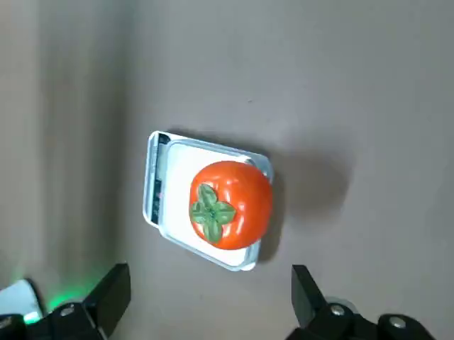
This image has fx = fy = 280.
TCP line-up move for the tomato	right: 11 millimetres; up: 20 millimetres
